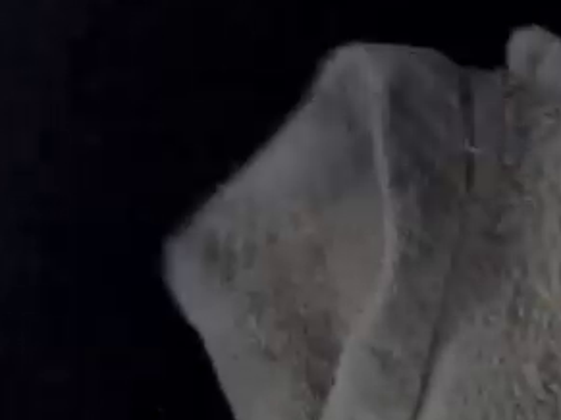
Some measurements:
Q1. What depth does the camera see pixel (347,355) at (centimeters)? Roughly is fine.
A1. 15 cm

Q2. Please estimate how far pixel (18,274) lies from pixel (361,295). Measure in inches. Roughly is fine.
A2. 6 in

